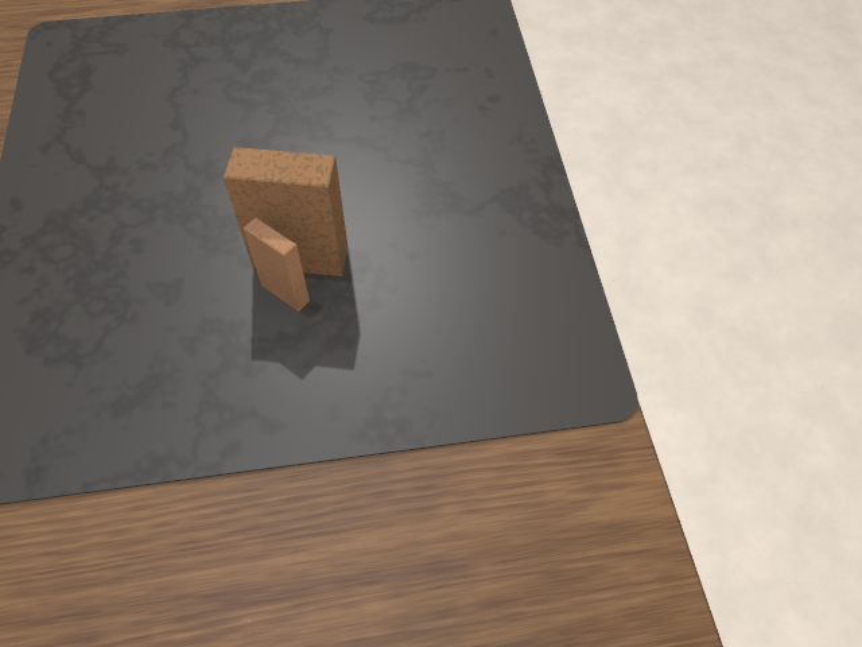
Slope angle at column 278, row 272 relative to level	90°
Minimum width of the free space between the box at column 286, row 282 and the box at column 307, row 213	4 millimeters
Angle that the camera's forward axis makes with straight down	31°
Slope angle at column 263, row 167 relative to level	0°
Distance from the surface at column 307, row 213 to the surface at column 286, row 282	41 millimeters
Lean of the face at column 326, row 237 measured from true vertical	0°
